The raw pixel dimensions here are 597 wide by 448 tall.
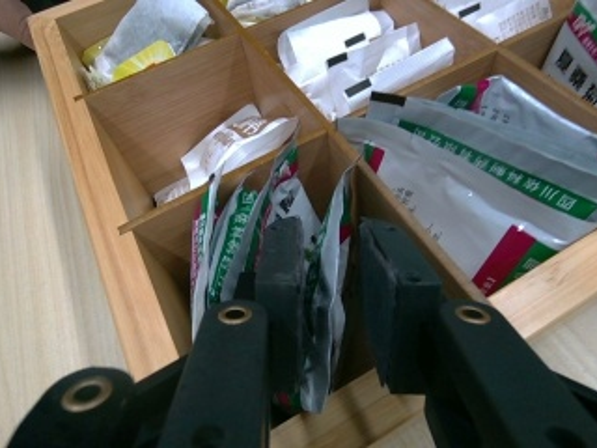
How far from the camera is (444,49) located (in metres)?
0.15

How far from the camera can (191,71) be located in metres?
0.17

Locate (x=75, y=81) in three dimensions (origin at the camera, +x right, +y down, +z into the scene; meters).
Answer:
(-0.088, -0.057, 0.159)

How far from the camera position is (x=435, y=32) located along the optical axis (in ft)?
0.54

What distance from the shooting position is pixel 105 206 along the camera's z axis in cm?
12.2

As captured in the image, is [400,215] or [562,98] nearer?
[400,215]

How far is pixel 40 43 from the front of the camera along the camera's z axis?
176 mm

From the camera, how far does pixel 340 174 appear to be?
0.13m

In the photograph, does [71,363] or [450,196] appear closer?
[450,196]

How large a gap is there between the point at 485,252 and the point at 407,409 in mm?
60

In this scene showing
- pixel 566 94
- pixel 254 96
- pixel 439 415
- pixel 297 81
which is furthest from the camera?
pixel 254 96

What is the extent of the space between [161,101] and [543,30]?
150 millimetres

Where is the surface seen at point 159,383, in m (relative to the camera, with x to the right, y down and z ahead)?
(-0.022, 0.025, 0.064)

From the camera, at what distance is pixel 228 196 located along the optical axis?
12.0 cm

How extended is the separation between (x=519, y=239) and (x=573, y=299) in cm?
2.1

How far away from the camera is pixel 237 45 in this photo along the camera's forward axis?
0.556 ft
